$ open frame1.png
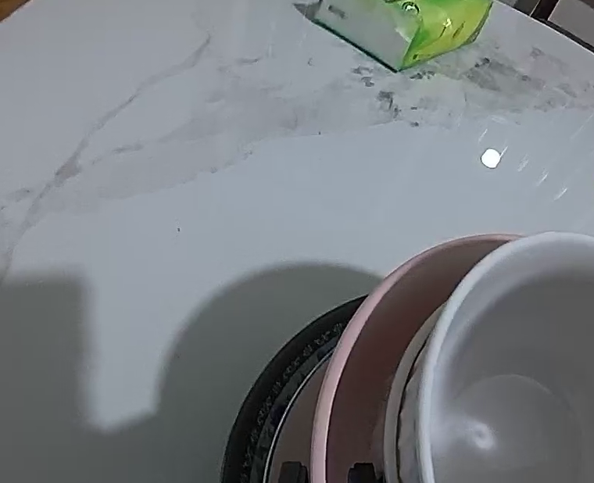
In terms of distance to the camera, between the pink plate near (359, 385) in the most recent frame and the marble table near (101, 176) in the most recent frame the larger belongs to the marble table.
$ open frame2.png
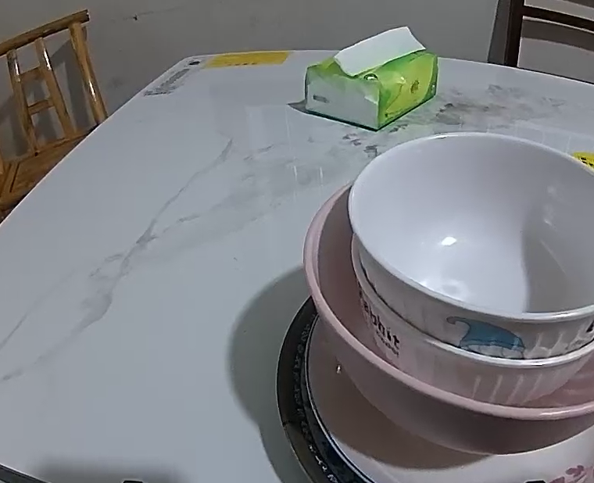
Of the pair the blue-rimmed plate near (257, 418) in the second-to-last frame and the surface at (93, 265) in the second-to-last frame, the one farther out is the surface at (93, 265) in the second-to-last frame.
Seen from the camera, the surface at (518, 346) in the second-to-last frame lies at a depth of 14.3 cm.
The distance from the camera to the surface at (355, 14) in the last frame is 117.1 cm.
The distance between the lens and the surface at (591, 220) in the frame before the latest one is 32.0 cm.
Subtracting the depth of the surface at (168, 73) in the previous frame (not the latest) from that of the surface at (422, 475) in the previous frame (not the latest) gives -24.7 cm.
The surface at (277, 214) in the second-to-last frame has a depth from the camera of 26.5 cm.
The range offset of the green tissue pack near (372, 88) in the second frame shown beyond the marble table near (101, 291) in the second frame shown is 13.0 cm.
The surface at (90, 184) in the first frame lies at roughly 26.0 cm from the camera.
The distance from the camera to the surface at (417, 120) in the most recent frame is 50.8 cm.
